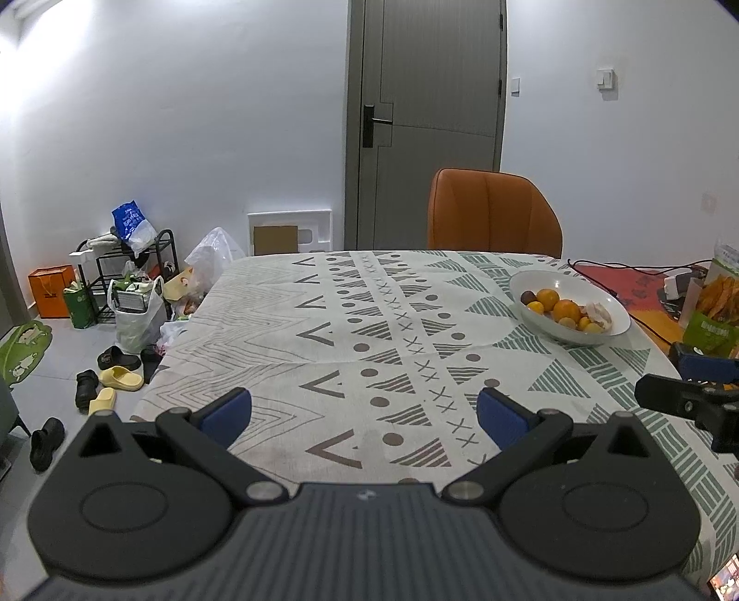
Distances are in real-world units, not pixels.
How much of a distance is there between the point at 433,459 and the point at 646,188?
115.1cm

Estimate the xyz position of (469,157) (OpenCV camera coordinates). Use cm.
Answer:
(58.7, -85.0, 174.6)

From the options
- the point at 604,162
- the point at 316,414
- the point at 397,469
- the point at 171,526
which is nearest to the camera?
the point at 171,526

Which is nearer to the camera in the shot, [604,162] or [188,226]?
[604,162]

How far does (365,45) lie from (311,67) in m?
0.305

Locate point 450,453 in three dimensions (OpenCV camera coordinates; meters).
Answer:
(0.070, 0.121, 0.264)

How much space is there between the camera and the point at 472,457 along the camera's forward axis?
0.258 metres

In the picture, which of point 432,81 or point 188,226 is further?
point 188,226

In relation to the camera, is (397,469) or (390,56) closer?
(397,469)

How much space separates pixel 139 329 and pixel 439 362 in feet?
5.311

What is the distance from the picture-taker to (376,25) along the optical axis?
1339 millimetres

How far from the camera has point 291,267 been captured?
23.70 inches

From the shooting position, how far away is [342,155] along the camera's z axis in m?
1.675

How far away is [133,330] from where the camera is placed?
1.445 m

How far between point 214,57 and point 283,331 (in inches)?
68.74

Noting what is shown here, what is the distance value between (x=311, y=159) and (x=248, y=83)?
553 millimetres

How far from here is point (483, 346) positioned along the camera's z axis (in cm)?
40.6

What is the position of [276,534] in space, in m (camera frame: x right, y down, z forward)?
(-0.015, 0.037, 0.047)

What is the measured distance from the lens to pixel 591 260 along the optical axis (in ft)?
3.740

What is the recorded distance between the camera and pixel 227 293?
0.509m

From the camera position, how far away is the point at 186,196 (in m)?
1.642

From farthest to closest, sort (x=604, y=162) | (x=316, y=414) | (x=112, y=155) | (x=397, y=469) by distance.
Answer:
(x=112, y=155)
(x=604, y=162)
(x=316, y=414)
(x=397, y=469)

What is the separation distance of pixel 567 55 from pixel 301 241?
5.464 ft
